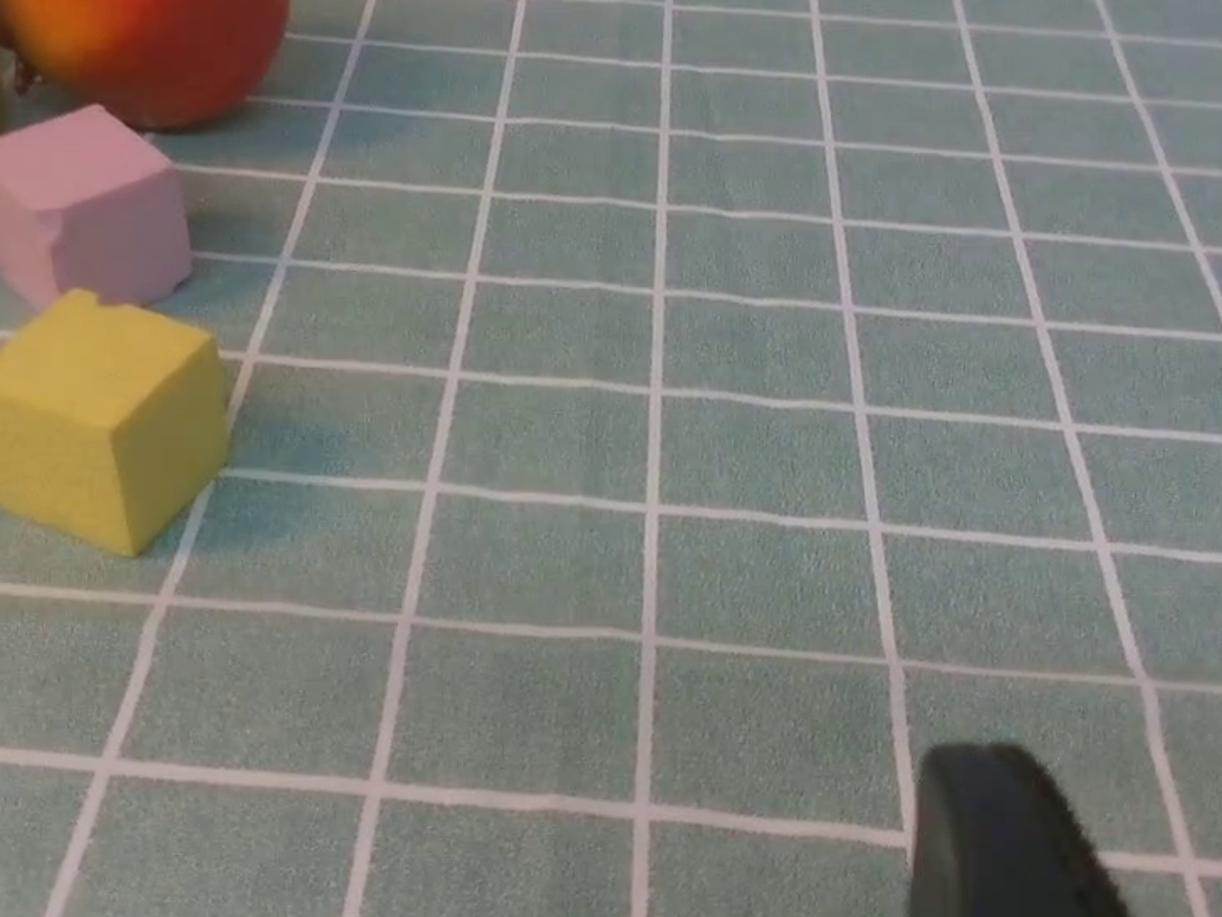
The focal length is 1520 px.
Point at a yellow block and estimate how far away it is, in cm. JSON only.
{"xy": [94, 397], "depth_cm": 29.2}
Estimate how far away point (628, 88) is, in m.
0.459
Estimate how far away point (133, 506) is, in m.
0.302
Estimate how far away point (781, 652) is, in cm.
30.0
